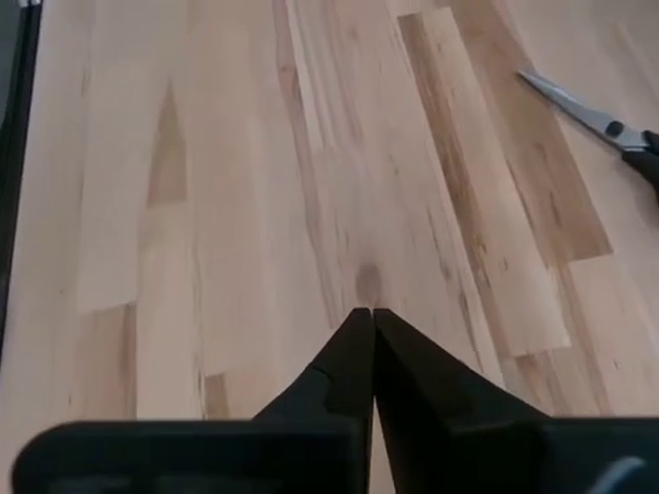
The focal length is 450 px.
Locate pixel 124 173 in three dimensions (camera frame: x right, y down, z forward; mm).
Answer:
(-153, -55, 334)

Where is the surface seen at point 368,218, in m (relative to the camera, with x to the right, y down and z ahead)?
(0.026, -0.019, 0.297)

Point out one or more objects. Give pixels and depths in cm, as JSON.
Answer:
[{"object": "scissors", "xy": [636, 137], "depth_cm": 29.2}]

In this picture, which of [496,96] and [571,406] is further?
[496,96]

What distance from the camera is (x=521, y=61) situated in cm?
32.9

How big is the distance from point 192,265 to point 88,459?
10.80 inches

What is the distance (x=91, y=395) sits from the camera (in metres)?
0.28

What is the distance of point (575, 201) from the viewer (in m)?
0.28

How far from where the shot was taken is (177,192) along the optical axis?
322 mm

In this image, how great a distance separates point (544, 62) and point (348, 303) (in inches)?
9.09

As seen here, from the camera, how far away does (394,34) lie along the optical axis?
352 mm

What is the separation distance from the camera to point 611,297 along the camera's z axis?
26.0 centimetres

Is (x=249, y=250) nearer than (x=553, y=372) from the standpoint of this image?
No

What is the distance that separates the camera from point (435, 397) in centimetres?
6.3

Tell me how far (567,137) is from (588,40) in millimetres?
89

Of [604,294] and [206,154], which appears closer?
[604,294]

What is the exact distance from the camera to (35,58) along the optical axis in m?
0.39

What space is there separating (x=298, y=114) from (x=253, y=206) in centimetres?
8.1
